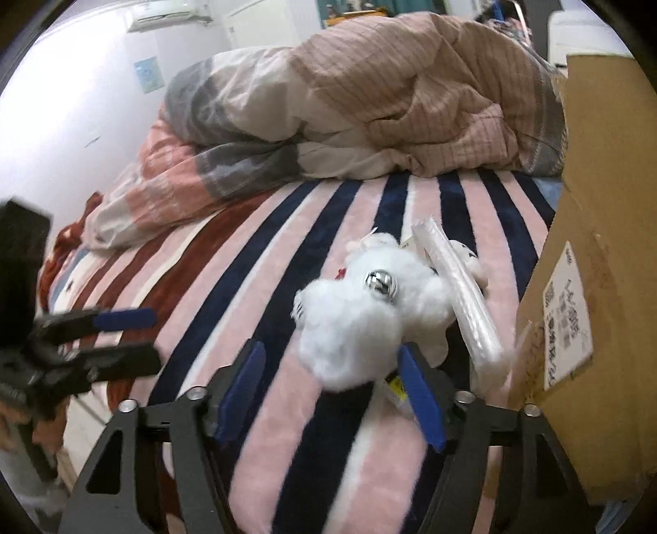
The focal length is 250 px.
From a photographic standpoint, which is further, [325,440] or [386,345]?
[325,440]

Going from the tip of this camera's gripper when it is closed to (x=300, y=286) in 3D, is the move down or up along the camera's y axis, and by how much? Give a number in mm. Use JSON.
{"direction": "up", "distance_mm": 31}

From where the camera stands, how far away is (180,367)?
0.595ft

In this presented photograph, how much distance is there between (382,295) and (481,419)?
0.068 m

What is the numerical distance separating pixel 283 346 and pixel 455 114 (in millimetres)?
348

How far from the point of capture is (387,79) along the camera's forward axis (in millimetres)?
235

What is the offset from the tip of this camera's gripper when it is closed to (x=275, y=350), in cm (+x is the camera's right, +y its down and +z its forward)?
(-4.1, 1.6, 5.4)

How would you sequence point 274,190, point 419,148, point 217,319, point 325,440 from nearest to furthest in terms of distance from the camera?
point 325,440
point 217,319
point 419,148
point 274,190

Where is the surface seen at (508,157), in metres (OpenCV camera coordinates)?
(0.279, -0.189, 0.282)

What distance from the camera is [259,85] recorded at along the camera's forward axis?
10.40 inches

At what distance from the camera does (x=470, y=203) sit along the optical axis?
254mm

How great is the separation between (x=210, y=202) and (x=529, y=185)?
1.600ft

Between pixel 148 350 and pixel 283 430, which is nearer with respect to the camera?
pixel 148 350

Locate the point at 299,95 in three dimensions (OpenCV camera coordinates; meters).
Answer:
(-0.036, -0.241, 0.265)

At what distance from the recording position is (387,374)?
0.391 ft

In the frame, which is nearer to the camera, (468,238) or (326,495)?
(326,495)

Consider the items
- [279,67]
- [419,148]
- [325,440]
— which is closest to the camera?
[325,440]

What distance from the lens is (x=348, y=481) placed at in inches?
4.34

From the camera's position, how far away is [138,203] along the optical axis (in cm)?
32.9

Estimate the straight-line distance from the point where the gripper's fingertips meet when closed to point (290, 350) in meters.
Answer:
0.061

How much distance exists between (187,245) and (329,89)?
0.284 meters

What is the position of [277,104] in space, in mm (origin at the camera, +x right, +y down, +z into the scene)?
(-70, -243, 283)

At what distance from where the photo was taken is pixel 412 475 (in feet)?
0.339

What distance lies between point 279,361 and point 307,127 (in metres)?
0.319

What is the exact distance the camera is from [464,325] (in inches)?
3.95

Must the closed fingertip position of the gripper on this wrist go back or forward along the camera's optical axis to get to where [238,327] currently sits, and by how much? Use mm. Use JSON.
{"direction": "forward", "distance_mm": 73}

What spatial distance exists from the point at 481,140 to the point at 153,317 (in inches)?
16.54
